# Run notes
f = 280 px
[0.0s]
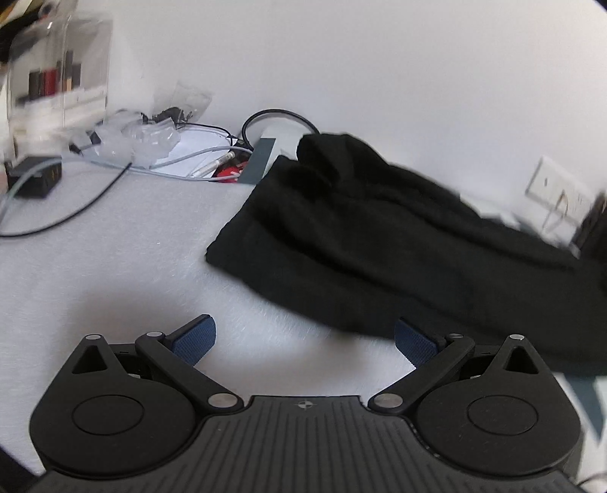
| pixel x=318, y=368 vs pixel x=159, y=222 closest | pixel x=318, y=368 |
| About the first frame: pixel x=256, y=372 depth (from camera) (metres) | 0.149 |
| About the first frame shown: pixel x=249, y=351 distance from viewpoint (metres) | 0.158 |
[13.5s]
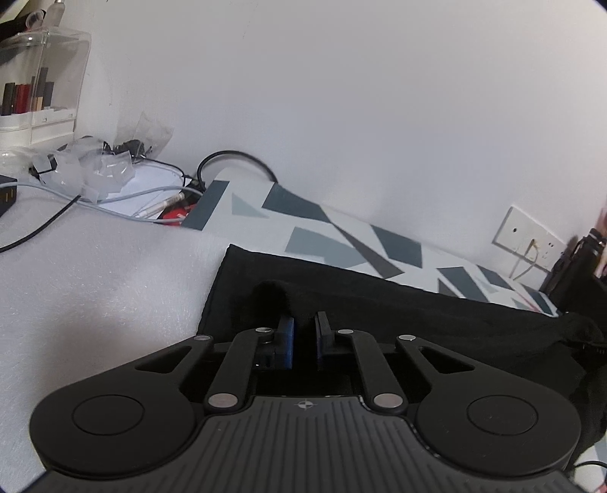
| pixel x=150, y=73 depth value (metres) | 0.361 |
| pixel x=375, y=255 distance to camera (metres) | 0.386 |
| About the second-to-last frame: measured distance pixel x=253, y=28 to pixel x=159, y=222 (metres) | 0.349 |
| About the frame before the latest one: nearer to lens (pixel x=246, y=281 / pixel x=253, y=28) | pixel x=246, y=281 |
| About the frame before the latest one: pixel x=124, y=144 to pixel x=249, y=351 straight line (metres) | 0.319 |
